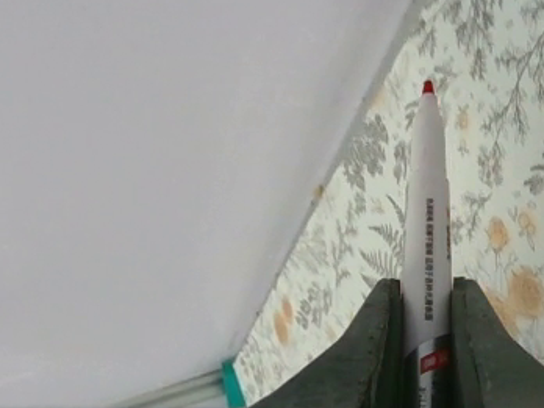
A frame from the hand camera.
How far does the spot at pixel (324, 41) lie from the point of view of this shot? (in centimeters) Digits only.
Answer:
44.6
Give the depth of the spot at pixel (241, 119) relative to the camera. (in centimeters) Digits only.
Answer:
49.4
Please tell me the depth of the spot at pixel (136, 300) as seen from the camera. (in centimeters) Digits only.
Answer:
70.0
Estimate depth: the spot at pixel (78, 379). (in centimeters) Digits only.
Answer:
83.5
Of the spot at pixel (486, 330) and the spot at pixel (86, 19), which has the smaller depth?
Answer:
spot at pixel (486, 330)
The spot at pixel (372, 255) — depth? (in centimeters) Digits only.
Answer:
52.2
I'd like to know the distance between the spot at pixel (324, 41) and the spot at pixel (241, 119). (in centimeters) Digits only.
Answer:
8.6
